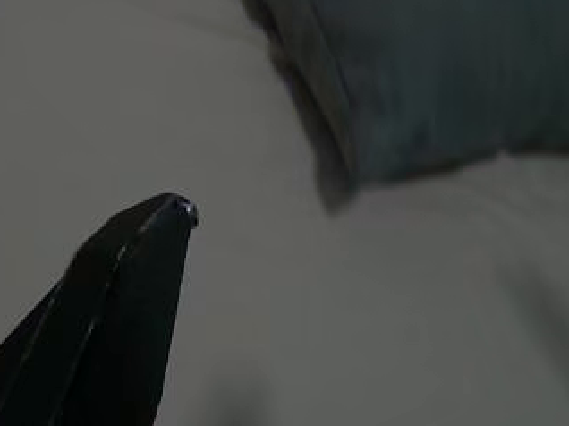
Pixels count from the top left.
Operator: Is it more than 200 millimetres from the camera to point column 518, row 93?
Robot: Yes.
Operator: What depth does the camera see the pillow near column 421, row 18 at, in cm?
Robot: About 34.1 centimetres from the camera.
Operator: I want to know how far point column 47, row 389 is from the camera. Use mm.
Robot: It's 73 millimetres away.
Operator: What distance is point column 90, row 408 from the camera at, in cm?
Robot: Its depth is about 7.7 centimetres.
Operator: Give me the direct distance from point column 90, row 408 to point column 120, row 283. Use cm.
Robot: Looks like 1.4 centimetres.
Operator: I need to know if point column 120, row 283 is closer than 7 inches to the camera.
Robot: Yes.
